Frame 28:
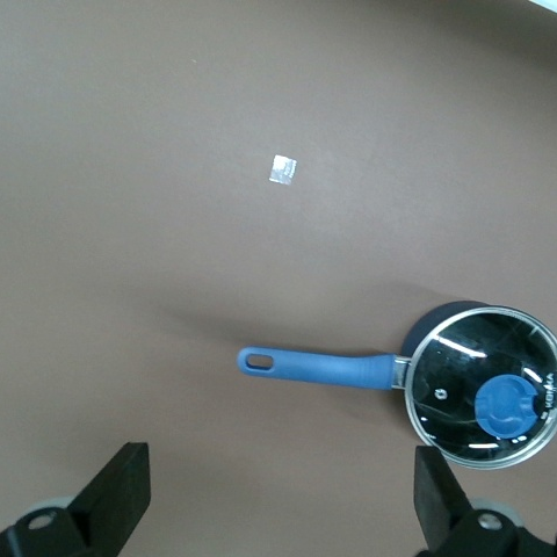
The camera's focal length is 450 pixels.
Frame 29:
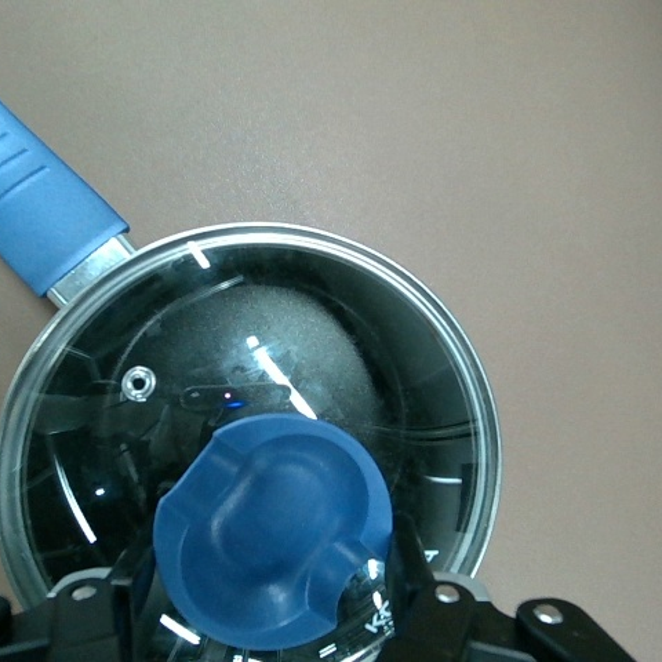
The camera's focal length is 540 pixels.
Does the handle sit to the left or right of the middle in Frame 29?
Left

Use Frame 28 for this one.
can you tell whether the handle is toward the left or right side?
Right

